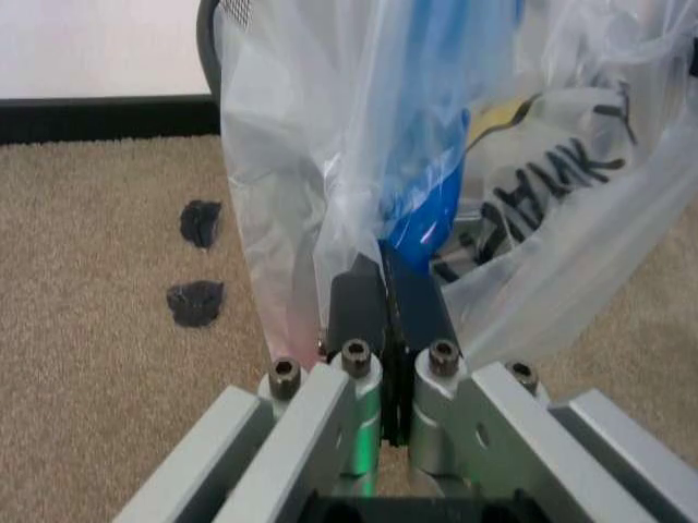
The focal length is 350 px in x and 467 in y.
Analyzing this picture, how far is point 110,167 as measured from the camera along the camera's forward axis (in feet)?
1.595

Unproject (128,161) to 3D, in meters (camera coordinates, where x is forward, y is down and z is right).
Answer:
(0.494, -0.107, -0.308)

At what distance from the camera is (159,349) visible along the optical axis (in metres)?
0.375

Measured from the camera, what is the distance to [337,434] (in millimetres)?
77

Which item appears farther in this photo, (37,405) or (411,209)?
(37,405)

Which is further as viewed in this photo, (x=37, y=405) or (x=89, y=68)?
(x=89, y=68)

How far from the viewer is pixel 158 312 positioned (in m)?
0.395

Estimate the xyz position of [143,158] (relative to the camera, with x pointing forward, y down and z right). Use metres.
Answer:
(0.500, -0.112, -0.290)

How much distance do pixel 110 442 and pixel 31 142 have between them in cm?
36.9

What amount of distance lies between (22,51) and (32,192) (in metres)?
0.126

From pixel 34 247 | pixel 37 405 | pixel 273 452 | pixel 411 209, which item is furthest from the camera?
pixel 34 247

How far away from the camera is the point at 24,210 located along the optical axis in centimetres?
43.7

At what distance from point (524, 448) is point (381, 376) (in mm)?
35

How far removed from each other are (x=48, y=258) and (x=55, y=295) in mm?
46

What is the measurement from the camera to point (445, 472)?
92 mm

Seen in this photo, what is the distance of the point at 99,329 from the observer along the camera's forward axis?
377 millimetres

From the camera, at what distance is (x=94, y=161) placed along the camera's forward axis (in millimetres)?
487

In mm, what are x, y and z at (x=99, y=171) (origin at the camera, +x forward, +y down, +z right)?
(481, -95, -339)

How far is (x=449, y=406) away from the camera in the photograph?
84mm

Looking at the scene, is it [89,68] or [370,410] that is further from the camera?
[89,68]

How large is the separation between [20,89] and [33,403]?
0.310 meters

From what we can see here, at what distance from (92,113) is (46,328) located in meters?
0.235

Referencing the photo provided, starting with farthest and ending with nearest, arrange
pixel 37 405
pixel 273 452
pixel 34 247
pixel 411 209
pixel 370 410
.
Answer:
pixel 34 247
pixel 37 405
pixel 411 209
pixel 370 410
pixel 273 452
